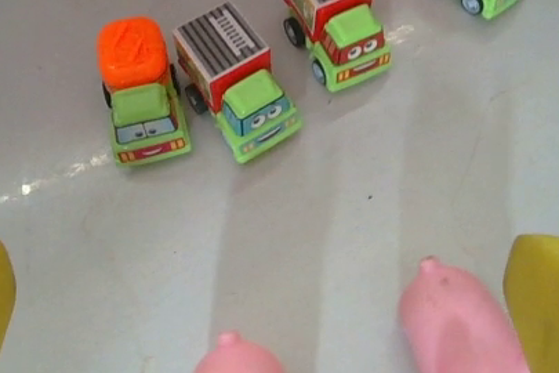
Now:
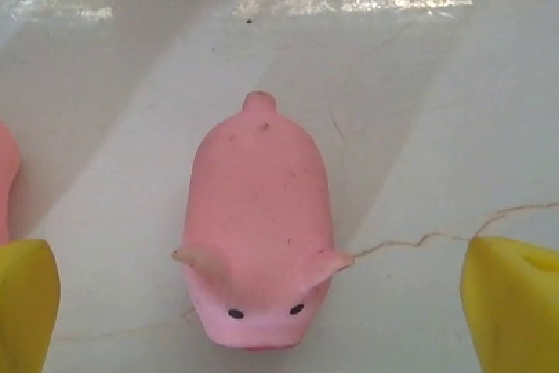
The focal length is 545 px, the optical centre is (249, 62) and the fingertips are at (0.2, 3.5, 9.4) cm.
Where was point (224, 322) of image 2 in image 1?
out of view
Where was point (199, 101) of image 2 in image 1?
[367, 270]
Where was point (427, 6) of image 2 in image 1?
[477, 136]
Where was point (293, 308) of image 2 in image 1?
out of view
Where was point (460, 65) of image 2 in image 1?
[520, 170]
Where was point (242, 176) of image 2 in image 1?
[450, 321]
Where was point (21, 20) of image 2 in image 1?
[215, 261]
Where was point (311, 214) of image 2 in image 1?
[502, 328]
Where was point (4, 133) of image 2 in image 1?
[271, 355]
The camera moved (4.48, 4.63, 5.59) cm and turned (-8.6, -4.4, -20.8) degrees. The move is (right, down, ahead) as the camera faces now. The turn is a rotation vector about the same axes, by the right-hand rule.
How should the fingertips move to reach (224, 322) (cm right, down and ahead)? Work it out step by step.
In image 1: out of view, so can't triangulate
Depth ~ 10.0 cm
Right of the camera = (x - centre x) * depth / focal length = (224 - 249) * 10.0 / 545 = -0.5 cm
Down from the camera = (y - centre y) * depth / focal length = (322 - 62) * 10.0 / 545 = 4.8 cm
From the fingertips = (right, down, depth) - fingertips = (-0.5, 4.8, 10.0) - (0.2, 3.5, 9.4) = (-0.7, 1.3, 0.6) cm
Between the fingers? maybe
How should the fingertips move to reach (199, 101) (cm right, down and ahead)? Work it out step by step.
In image 1: (367, 270)
Lens distortion: small
Corrected for the turn = (367, 270) rotated by (8.6, 4.4, 20.8) degrees = (339, 219)
Disparity in x = 339 - 199 = 140 px
Pixels from centre = 339 - 249 = 90 px
Depth = (focal length * move right - pixels from centre * move ahead) / disparity = (545 * 4.48 - 90 * 5.59) / 140 = (2441.6 - 503.1) / 140 = 1938.5 / 140 = 13.8 cm
Right of the camera = (x - centre x) * depth / focal length = (199 - 249) * 13.8 / 545 = -1.3 cm
Down from the camera = (y - centre y) * depth / focal length = (101 - 62) * 13.8 / 545 = 1.0 cm
From the fingertips = (right, down, depth) - fingertips = (-1.3, 1.0, 13.8) - (0.2, 3.5, 9.4) = (-1.5, -2.5, 4.4) cm
Between the fingers? no
